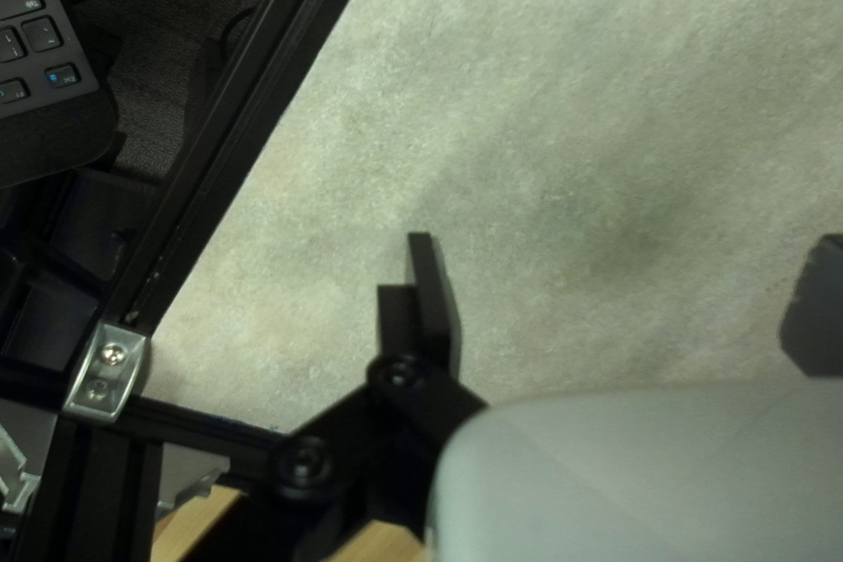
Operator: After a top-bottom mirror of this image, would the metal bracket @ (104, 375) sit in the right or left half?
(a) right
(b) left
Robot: b
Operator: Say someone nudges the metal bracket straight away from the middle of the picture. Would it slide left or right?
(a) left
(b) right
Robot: a
